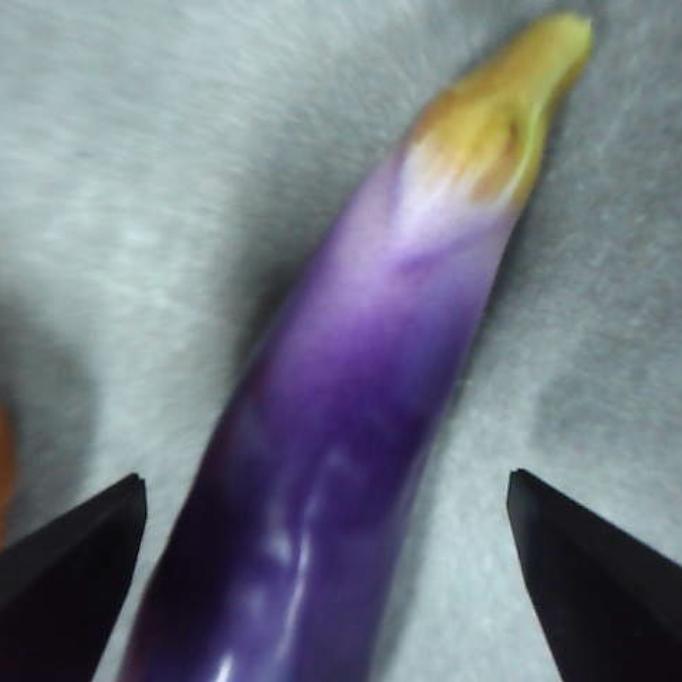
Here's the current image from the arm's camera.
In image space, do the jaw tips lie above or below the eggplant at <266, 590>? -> above
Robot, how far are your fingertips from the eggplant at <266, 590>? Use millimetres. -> 33 millimetres
